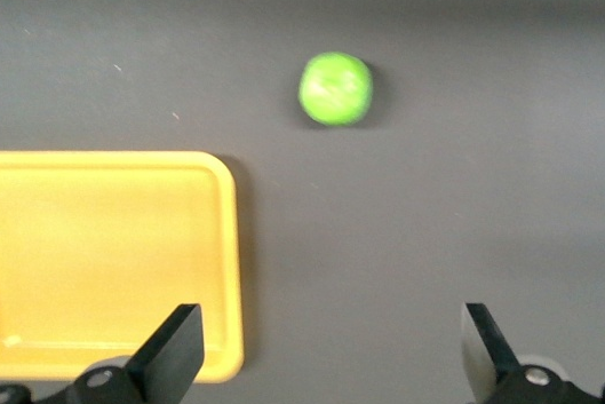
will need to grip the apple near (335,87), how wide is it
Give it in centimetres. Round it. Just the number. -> 7
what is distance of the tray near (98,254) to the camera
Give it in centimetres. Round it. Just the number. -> 51
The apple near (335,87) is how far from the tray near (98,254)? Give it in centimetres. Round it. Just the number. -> 35
